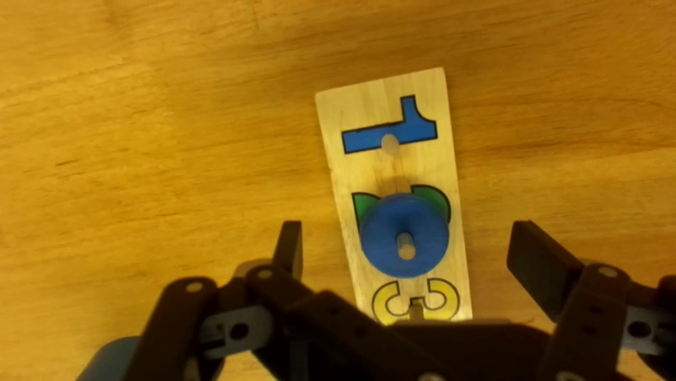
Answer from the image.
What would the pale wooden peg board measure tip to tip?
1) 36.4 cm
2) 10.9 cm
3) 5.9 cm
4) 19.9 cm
2

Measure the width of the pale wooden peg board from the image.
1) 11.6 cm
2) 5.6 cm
2

